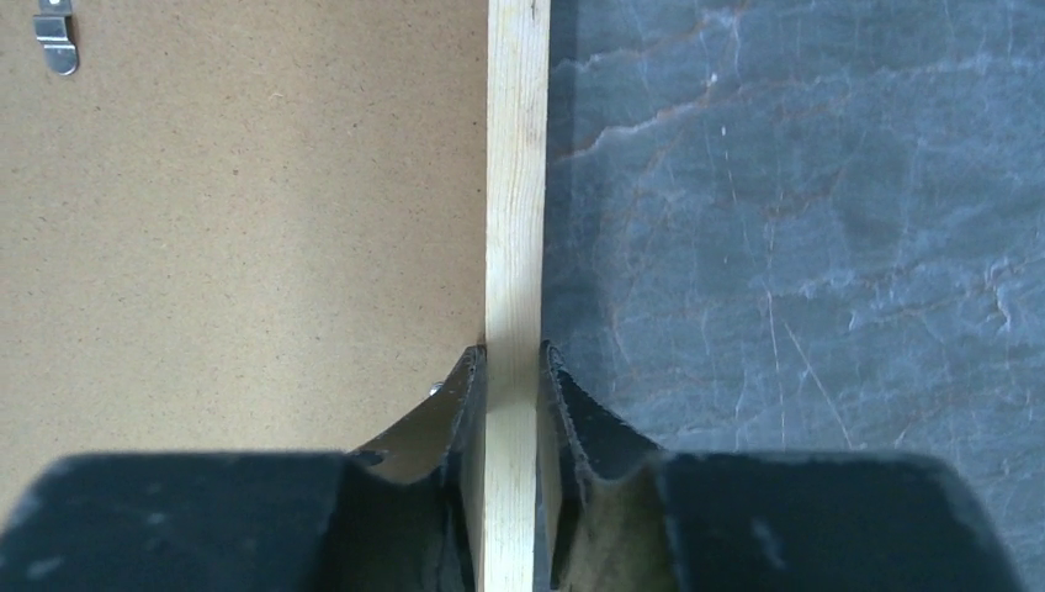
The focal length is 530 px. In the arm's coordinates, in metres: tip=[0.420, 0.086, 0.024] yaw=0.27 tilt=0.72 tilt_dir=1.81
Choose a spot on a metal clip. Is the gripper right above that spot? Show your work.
Metal clip: pixel (54, 37)
Spot straight below the gripper: (514, 357)
Gap right in the image ≈ -0.124 m
Gap up in the image ≈ 0.086 m
Image right, in the arm's axes = (cos(yaw), sin(yaw)) = (cos(0.27), sin(0.27)) = (0.964, 0.267)
Image up, in the arm's axes = (-sin(yaw), cos(yaw)) = (-0.267, 0.964)
Move = gap right × image right + gap up × image up = -0.124 × (0.964, 0.267) + 0.086 × (-0.267, 0.964) = (-0.142, 0.050) m
Goal = tip + move = (0.420, 0.086) + (-0.142, 0.050) = (0.278, 0.136) m
Length of the move = √((-0.142)² + 0.050²) = 0.151 m
Lined up (within 0.02 m)? 0.151 ≥ 0.02, so no
